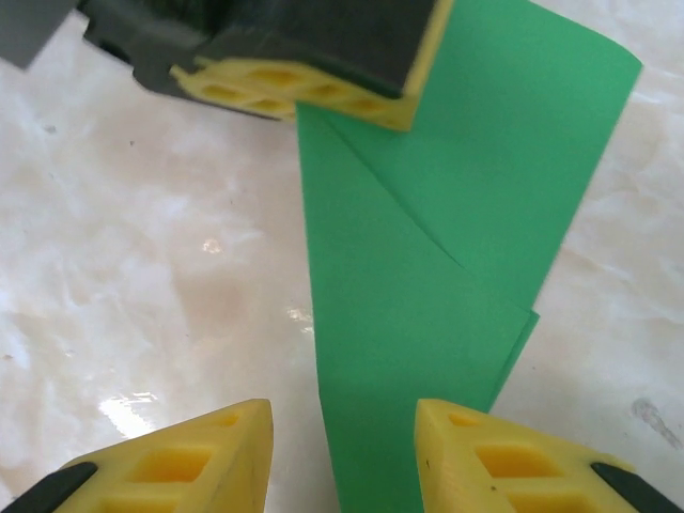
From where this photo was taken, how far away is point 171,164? Somewhere near 15.6cm.
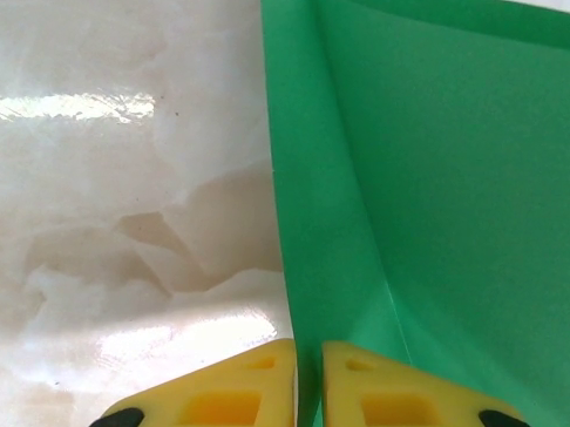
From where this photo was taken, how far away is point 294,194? Somewhere near 10.3cm.
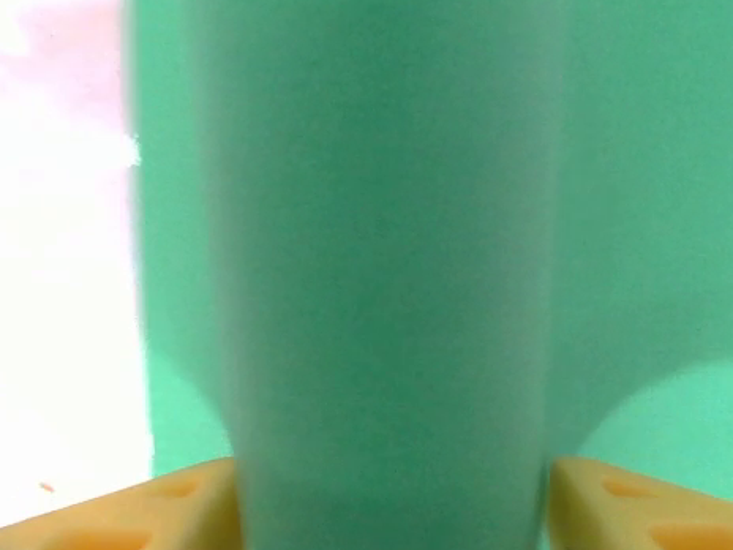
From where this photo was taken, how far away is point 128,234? Somewhere near 11.5cm.
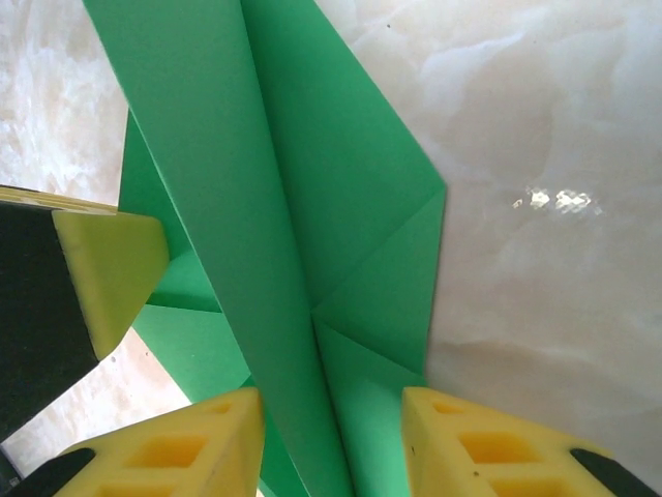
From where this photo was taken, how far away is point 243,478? Somewhere near 7.5cm.
